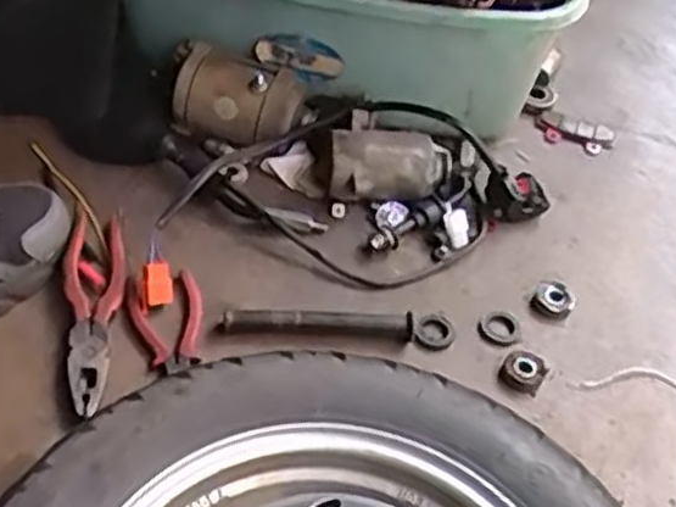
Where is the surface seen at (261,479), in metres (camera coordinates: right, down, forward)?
(-0.044, 0.131, 0.513)

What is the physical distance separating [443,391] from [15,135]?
464 mm

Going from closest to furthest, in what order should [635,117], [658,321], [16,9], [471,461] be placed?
[16,9] < [471,461] < [658,321] < [635,117]

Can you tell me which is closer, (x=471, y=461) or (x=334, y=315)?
(x=471, y=461)

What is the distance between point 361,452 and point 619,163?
489 mm

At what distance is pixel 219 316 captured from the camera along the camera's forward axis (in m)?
0.683

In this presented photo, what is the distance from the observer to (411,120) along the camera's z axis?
78.5 centimetres

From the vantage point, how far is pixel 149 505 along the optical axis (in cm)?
47.3

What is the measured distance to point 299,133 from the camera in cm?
80.4

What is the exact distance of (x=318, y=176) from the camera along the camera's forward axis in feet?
2.588

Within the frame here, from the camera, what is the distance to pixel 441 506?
51.6cm

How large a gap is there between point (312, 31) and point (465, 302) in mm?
267

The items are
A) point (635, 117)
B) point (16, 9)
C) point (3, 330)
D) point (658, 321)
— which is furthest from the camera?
point (635, 117)

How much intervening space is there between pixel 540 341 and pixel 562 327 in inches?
0.90

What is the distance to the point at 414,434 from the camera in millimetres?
521

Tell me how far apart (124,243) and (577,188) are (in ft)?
1.397

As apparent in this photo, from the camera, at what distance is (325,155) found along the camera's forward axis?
784mm

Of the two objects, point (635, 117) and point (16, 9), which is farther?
point (635, 117)

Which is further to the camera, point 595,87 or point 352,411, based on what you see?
point 595,87

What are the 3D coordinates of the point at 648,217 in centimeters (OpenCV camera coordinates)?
(28.5, -3.3, 82.8)

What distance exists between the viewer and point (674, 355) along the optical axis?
28.13 inches

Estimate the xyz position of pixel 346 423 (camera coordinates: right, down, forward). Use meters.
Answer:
(0.005, 0.100, 0.522)

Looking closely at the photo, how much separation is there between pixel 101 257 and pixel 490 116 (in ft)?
1.311
